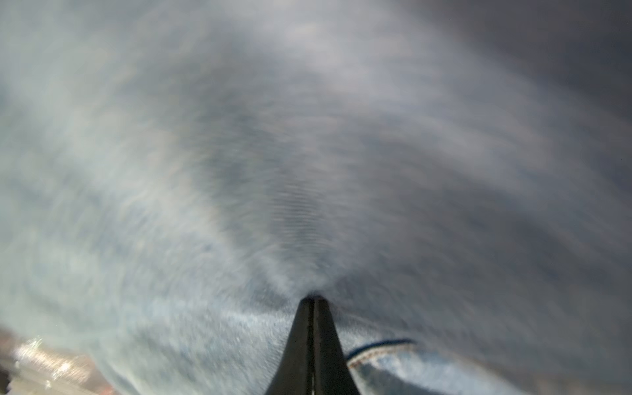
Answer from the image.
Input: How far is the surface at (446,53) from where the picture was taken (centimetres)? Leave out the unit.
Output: 6.2
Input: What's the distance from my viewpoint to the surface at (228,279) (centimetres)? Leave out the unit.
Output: 9.7
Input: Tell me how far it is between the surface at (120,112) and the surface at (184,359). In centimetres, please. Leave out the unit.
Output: 11.4
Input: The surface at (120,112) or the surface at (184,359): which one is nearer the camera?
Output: surface at (120,112)
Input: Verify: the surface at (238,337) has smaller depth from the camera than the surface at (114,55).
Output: No
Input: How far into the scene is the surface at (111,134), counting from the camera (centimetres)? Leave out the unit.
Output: 6.8
